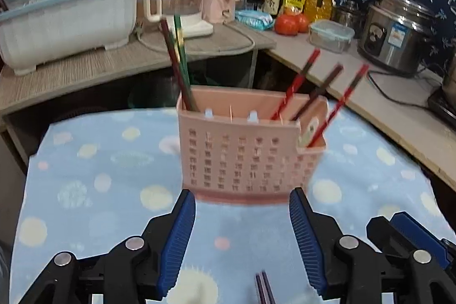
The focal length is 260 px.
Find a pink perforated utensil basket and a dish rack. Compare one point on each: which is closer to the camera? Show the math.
Pink perforated utensil basket: pixel (239, 156), depth ≈ 30.5 cm
Dish rack: pixel (59, 15), depth ≈ 43.2 cm
Depths: 30.5 < 43.2
Closer to the camera: pink perforated utensil basket
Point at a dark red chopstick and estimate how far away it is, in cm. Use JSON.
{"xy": [299, 79], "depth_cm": 31.4}
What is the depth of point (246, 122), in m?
0.271
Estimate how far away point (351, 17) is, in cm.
93.5
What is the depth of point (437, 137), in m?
0.498
